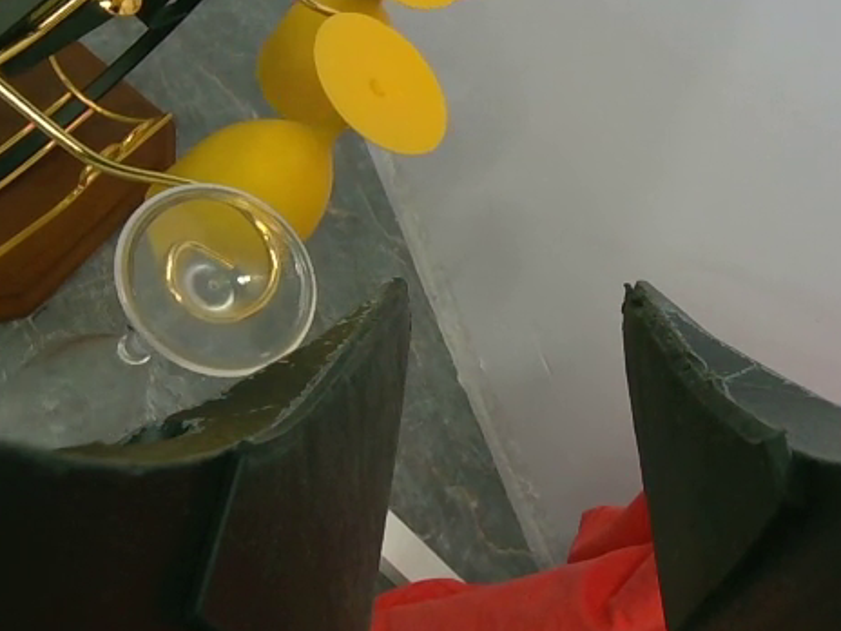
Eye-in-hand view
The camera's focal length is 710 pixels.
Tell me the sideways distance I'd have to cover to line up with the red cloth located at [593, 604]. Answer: 3.4 centimeters to the right.
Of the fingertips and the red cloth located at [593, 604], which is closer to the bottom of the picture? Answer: The red cloth located at [593, 604].
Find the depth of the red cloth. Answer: Around 32.7 centimeters.
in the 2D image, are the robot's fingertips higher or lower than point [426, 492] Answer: Higher.
